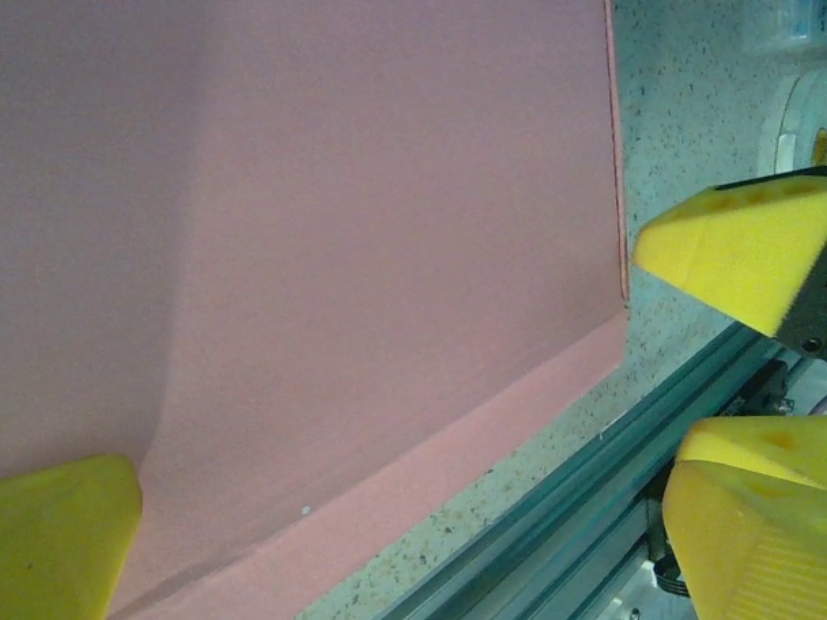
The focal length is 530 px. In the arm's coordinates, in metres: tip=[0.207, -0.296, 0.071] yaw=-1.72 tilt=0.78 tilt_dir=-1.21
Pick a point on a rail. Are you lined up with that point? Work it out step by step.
Rail: pixel (597, 511)
Spot straight below the gripper: (312, 437)
Gap right in the image ≈ 0.187 m
Gap up in the image ≈ -0.098 m
Image right, in the arm's axes = (cos(yaw), sin(yaw)) = (cos(-1.72), sin(-1.72)) = (-0.149, -0.989)
Image up, in the arm's axes = (-sin(yaw), cos(yaw)) = (0.989, -0.149)
Move = gap right × image right + gap up × image up = 0.187 × (-0.149, -0.989) + (-0.098) × (0.989, -0.149) = (-0.125, -0.170) m
New position = tip + move = (0.207, -0.296) + (-0.125, -0.170) = (0.082, -0.466) m
Distance to move = √((-0.125)² + (-0.170)²) = 0.211 m
Lined up (within 0.02 m)? 0.211 ≥ 0.02, so no
